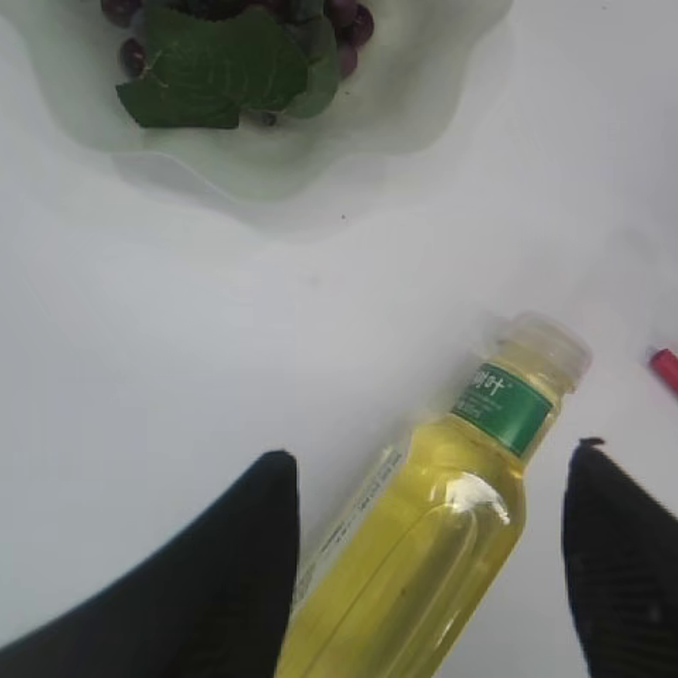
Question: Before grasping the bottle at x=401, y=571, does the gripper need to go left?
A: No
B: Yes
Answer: B

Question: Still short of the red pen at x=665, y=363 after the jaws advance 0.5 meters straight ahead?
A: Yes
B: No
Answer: B

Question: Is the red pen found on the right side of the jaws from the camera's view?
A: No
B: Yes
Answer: B

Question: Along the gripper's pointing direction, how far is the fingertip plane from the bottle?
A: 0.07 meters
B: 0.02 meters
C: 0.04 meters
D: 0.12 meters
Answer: D

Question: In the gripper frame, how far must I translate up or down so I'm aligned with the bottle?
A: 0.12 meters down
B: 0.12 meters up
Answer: A

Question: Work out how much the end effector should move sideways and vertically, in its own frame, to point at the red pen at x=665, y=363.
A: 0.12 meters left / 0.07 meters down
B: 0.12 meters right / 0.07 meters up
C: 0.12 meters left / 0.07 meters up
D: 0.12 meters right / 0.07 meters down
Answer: D

